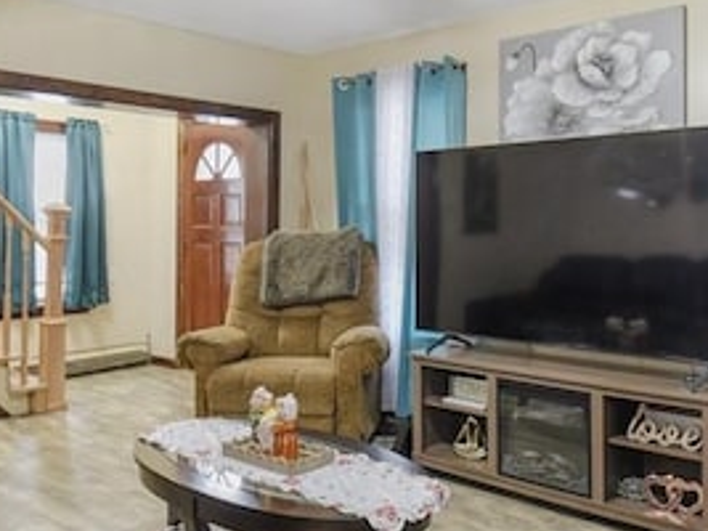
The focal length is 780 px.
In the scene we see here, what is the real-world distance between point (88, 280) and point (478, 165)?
386cm

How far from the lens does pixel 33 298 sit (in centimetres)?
582

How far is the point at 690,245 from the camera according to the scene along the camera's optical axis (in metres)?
3.17

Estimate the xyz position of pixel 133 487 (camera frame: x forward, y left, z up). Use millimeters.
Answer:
(3679, 1026, -1020)

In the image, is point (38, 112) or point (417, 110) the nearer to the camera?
point (417, 110)

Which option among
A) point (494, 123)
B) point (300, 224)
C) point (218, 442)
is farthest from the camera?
point (300, 224)

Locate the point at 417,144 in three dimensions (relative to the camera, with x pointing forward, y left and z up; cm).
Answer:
(442, -36, 70)

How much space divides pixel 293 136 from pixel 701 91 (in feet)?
8.54

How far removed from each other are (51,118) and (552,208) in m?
4.49

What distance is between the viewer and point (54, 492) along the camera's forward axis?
11.8ft

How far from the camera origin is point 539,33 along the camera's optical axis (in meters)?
3.97

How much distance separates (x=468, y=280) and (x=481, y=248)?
0.18m

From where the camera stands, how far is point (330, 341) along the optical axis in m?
4.47

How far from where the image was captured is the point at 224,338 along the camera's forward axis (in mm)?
4227

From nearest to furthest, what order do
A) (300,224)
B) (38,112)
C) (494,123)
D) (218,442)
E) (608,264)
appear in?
(218,442), (608,264), (494,123), (300,224), (38,112)

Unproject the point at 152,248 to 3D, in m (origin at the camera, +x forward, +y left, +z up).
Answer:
(6.72, 1.75, 0.17)

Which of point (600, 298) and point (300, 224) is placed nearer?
point (600, 298)

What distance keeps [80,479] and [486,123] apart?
9.02 feet

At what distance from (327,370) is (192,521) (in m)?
1.80

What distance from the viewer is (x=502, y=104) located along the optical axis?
4131 millimetres

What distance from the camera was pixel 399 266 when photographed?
180 inches

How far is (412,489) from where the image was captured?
7.31 feet
